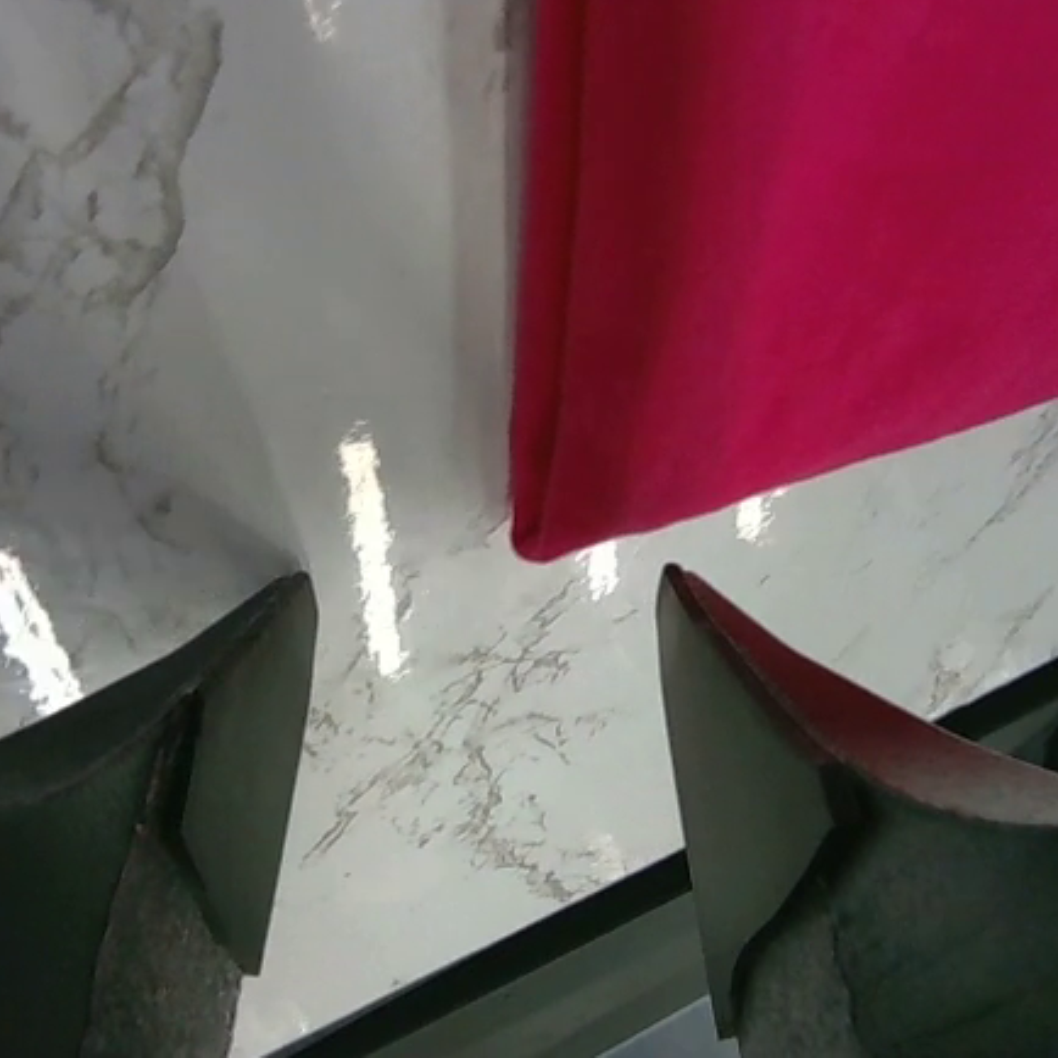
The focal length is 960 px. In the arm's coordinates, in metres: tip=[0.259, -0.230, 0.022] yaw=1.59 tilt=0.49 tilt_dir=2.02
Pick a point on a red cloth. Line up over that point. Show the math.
Red cloth: pixel (893, 166)
Where the gripper would land: (442, 536)
Offset right in the picture: about 0.062 m
Offset up in the picture: about 0.059 m
Picture right, in the arm's axes = (cos(yaw), sin(yaw)) = (cos(1.59), sin(1.59)) = (-0.019, 1.000)
Picture up, in the arm's axes = (-sin(yaw), cos(yaw)) = (-1.000, -0.019)
Move = offset right * picture right + offset up * picture up = 0.062 * (-0.019, 1.000) + 0.059 * (-1.000, -0.019) = (-0.060, 0.061) m
Goal = tip + move = (0.259, -0.230) + (-0.060, 0.061) = (0.199, -0.169) m
Distance to move = sqrt((-0.060)^2 + 0.061^2) = 0.086 m
Lined up before the move (within 0.02 m)? 0.086 >= 0.02, so no
